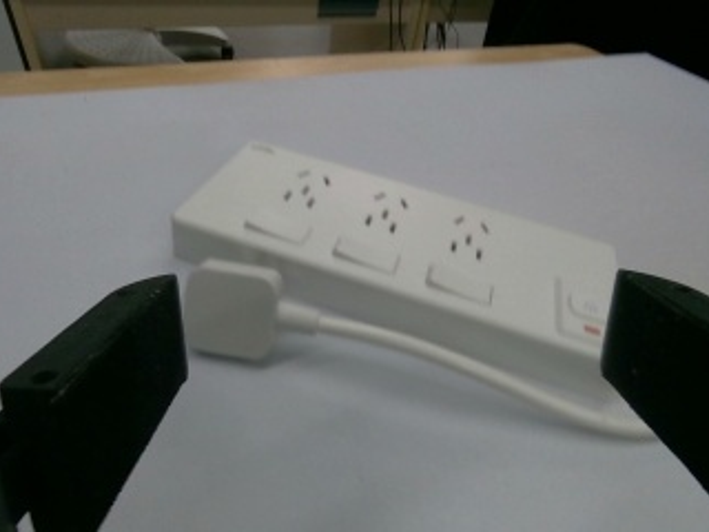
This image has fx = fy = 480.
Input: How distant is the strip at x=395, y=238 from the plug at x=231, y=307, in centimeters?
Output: about 8.8 cm
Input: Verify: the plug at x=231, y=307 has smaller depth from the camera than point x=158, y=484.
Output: no
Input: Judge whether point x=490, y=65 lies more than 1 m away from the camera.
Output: no
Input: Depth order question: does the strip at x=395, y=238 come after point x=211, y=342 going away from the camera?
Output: yes
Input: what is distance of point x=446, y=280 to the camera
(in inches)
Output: about 8.5 in
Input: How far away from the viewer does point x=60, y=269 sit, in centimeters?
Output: about 22.1 cm
